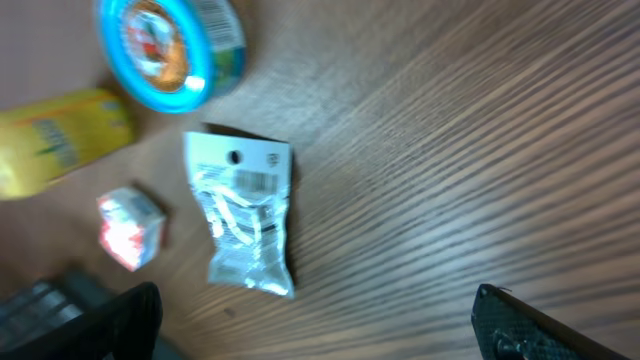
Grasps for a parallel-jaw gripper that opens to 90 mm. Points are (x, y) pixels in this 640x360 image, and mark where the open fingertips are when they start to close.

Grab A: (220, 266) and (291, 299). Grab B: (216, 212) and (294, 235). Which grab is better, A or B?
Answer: B

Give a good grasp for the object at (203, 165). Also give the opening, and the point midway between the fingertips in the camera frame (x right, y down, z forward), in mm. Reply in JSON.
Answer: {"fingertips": [[213, 240], [299, 264]], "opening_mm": 87, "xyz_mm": [-53, 61, 271]}

